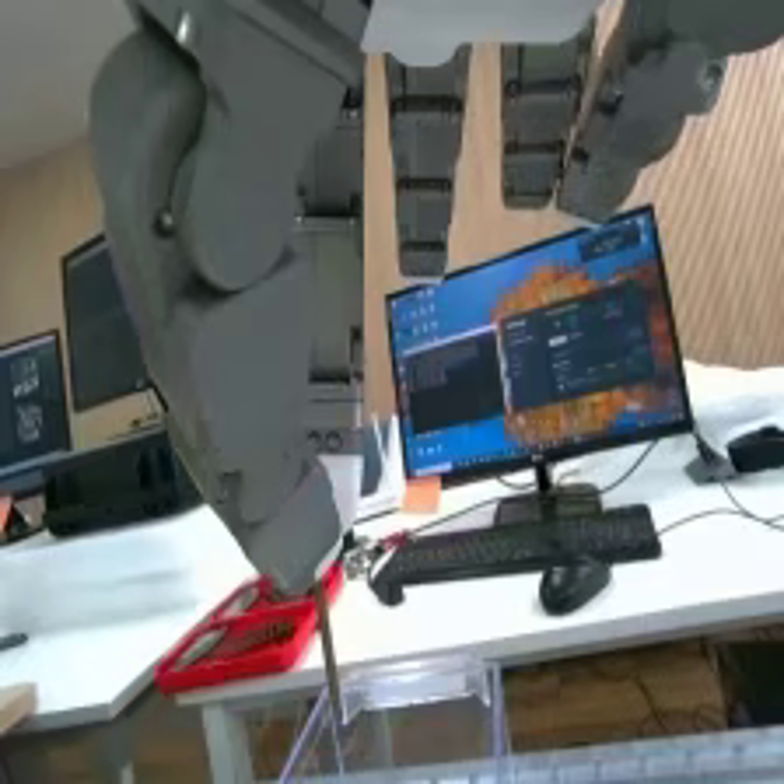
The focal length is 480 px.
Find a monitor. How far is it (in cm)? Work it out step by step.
Location: (561, 348)
Opposite edges: (397, 382), (669, 318)
Span in pixels = √((669 − 397)² + (382 − 318)²) = 279 px
True span ≈ 52.2 cm
Distance = focal length × true span / span in pixels = 480 × 52.2 / 279 = 89.8 cm
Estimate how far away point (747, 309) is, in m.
2.180
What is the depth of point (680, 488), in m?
0.864
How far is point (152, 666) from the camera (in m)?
0.741
